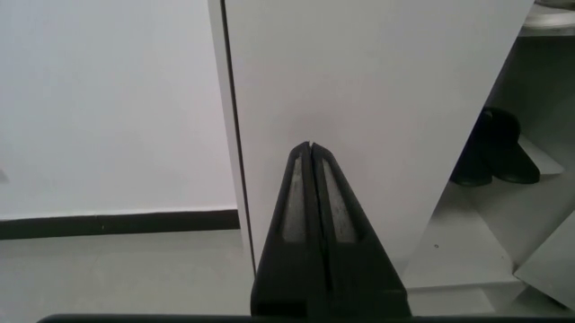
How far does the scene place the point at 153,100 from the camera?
0.55 meters

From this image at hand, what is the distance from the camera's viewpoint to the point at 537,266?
1.625ft

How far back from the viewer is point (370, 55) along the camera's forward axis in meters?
0.24

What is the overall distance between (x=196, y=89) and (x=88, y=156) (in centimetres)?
29.4

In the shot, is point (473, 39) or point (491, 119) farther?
point (491, 119)

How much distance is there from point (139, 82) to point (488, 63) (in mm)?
524

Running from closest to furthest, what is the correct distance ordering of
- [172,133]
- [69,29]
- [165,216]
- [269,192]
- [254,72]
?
1. [254,72]
2. [269,192]
3. [69,29]
4. [172,133]
5. [165,216]

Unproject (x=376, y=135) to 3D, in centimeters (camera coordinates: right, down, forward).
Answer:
(9.0, -3.1, 29.4)

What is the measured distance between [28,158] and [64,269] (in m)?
0.28

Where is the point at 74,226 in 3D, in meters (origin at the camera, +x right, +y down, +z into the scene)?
(-0.537, 0.154, 0.740)

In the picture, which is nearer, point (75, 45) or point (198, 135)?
point (75, 45)

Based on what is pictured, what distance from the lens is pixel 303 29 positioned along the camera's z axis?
0.22m

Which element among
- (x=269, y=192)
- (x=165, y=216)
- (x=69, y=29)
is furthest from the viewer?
(x=165, y=216)

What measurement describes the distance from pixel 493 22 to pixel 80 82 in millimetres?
609

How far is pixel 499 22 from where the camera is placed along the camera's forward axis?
0.23 metres

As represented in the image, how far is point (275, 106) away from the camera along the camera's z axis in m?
0.26

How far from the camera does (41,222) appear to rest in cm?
72.6

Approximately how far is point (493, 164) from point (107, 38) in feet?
2.10

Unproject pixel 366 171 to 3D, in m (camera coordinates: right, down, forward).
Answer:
(0.088, 0.007, 0.324)

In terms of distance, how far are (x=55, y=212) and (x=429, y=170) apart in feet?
2.73

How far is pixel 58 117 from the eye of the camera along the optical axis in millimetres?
564

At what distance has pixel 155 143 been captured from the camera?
0.61 metres

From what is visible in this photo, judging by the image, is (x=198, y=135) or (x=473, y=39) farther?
(x=198, y=135)
